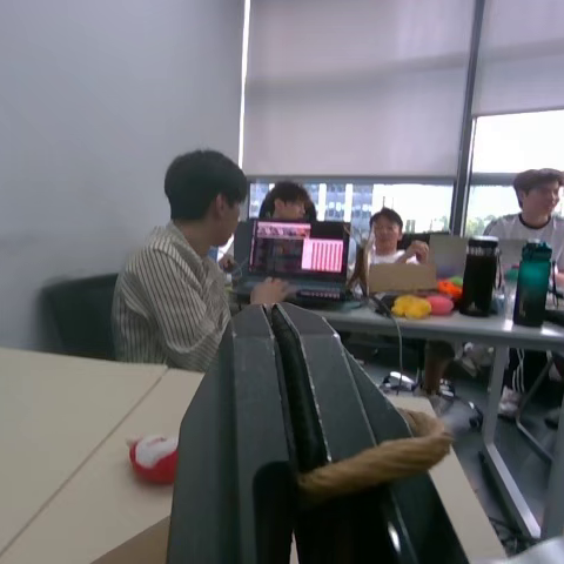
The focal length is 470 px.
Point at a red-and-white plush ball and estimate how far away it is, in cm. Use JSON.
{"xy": [152, 452], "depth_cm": 44.4}
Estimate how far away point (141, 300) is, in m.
0.942
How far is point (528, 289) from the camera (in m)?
1.107
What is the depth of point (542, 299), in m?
1.102
